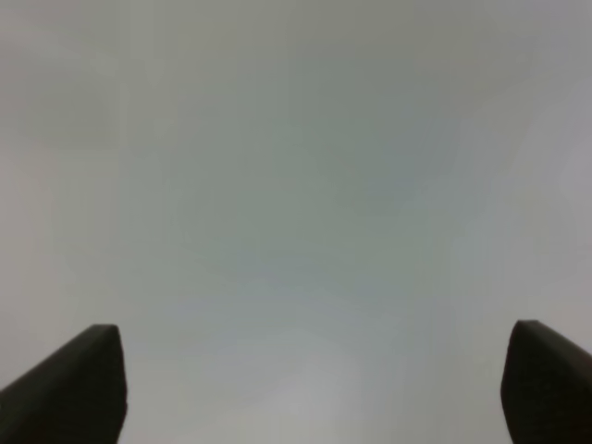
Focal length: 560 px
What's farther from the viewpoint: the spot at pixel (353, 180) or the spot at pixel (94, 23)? The spot at pixel (353, 180)
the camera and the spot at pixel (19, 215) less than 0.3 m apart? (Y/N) Y
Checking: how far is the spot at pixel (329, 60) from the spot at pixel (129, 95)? 0.084 m
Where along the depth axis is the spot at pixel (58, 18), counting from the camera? 0.218 m
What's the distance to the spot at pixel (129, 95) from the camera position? 0.230 m
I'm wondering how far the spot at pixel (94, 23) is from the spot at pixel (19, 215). 0.084 m
